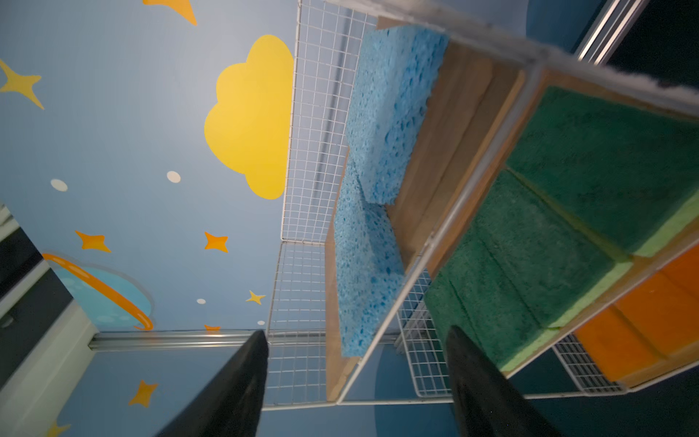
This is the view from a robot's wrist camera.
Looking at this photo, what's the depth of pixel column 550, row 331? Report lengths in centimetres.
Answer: 19.3
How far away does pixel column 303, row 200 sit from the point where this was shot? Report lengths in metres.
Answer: 0.484
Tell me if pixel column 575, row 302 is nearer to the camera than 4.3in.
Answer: nope
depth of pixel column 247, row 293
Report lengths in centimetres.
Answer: 62.2
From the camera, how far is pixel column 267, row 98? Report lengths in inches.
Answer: 14.4
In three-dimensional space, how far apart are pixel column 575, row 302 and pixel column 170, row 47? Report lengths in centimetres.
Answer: 48.9
